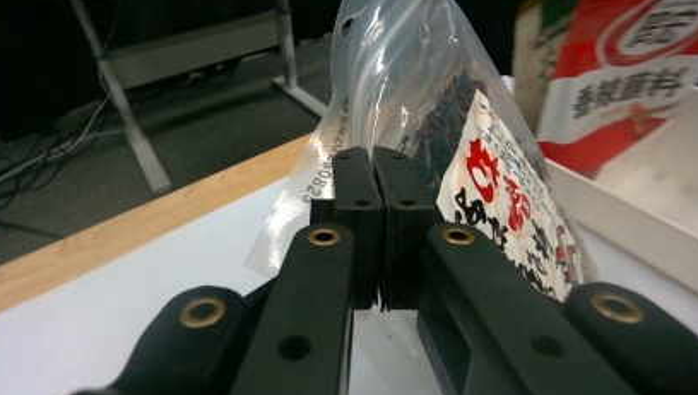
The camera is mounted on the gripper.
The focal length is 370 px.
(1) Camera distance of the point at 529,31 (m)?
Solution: Maybe 0.296 metres.
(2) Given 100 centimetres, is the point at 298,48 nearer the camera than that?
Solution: no
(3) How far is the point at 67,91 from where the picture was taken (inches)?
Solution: 65.1 inches or so.
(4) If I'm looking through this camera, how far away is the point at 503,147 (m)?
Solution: It's 0.171 metres away.
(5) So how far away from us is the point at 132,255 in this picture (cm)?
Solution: About 31.0 centimetres.
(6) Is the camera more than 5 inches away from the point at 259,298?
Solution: no
